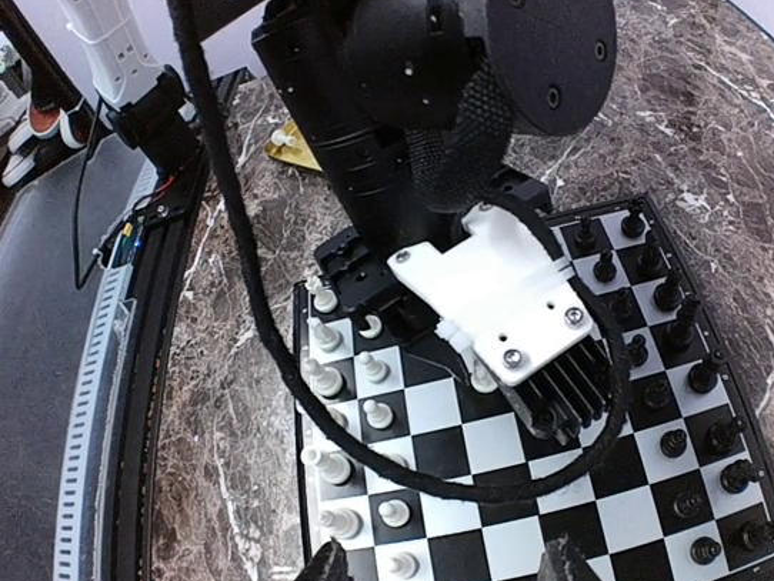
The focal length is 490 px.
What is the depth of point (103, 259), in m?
0.478
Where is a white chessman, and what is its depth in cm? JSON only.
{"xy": [334, 468], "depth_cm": 27.7}
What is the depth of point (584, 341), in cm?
15.5
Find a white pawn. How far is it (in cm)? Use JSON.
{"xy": [376, 369], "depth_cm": 30.6}
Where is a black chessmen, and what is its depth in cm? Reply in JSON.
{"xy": [706, 371], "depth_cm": 25.7}
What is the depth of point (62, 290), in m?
0.470
